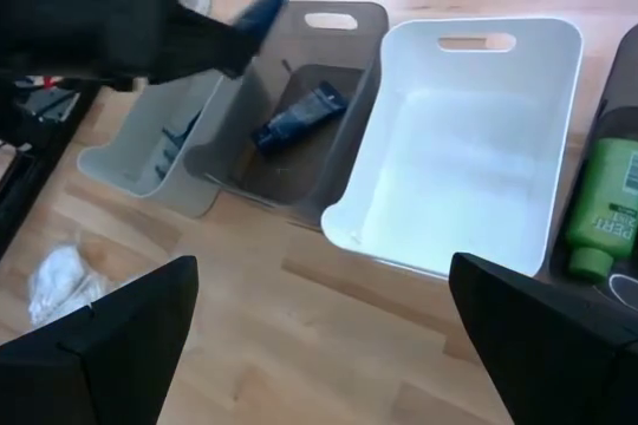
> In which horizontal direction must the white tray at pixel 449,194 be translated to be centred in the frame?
left
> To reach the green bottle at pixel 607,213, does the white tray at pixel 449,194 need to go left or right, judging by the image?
right
